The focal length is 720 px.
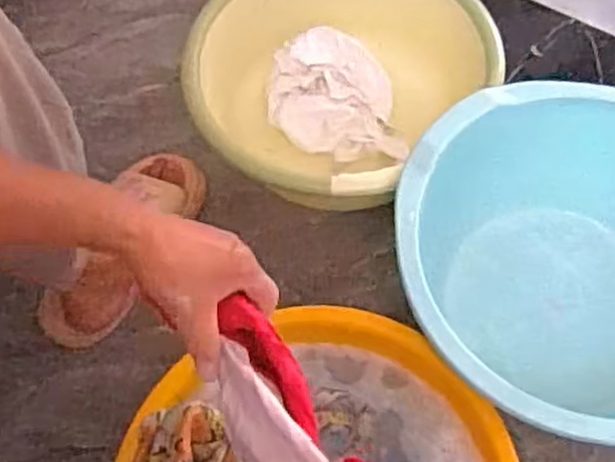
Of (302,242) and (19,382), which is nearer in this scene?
(19,382)

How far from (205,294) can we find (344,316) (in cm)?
27.2

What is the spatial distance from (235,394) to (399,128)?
571 mm

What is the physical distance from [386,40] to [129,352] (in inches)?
20.35

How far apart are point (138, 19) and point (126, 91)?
0.135 m

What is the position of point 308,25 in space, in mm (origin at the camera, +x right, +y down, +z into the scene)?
(2, -277, 967)

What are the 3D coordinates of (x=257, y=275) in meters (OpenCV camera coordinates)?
(-0.034, 0.030, 0.485)

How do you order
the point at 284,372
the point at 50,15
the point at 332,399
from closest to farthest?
the point at 284,372 → the point at 332,399 → the point at 50,15

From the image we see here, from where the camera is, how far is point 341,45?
2.991ft

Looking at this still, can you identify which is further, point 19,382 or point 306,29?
point 306,29

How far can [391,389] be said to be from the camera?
0.700m

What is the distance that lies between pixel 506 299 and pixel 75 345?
0.526m

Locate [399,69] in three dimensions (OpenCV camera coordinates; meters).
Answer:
(0.125, -0.217, 0.961)

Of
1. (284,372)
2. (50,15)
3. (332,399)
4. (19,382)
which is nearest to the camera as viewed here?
(284,372)

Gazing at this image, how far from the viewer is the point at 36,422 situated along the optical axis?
801 mm

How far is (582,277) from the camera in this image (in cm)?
86.5

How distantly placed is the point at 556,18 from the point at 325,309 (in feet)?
1.976

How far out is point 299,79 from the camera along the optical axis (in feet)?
2.969

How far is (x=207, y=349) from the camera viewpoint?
1.561 ft

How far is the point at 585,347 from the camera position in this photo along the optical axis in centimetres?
87.2

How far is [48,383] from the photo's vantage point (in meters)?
0.820

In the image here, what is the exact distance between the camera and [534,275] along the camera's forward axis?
891mm

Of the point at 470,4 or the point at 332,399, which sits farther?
the point at 470,4
